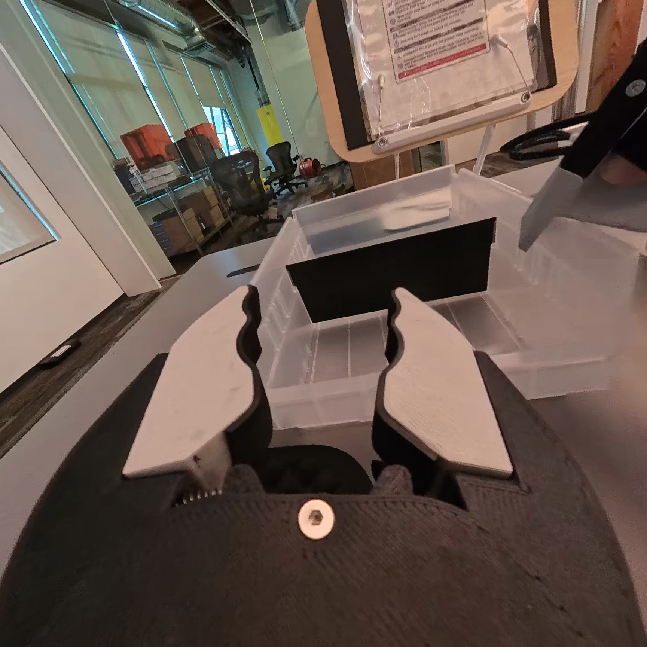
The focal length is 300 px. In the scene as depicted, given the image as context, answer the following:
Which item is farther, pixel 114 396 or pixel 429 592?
pixel 114 396

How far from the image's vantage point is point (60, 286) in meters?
2.600

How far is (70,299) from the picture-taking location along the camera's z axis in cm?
266.3

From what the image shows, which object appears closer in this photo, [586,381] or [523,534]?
[523,534]

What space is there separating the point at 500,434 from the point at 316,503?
0.043m

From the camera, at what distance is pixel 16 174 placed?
242.5 cm

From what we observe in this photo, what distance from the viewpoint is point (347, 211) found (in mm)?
407

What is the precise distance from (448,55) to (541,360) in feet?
1.491

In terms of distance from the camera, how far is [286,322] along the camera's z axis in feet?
0.892

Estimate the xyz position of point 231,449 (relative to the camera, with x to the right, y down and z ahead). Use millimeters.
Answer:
(-20, 28, 69)

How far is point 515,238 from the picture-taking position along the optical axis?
0.789 ft

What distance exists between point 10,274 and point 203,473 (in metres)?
3.232

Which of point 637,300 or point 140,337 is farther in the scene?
point 140,337

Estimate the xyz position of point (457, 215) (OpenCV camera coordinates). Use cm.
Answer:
(17.0, -13.7, 37.2)

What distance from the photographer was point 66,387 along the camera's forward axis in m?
1.999

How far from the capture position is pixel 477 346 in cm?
25.2

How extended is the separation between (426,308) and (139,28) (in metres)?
6.766

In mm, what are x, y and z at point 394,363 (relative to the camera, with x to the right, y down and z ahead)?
(21, 11, 87)

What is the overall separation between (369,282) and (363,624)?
27.6cm

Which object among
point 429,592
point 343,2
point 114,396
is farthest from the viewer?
point 343,2

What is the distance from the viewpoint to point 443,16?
1.260ft

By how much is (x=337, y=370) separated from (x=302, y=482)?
4.31 inches

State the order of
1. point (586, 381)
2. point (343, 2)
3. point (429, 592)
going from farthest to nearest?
point (343, 2)
point (586, 381)
point (429, 592)
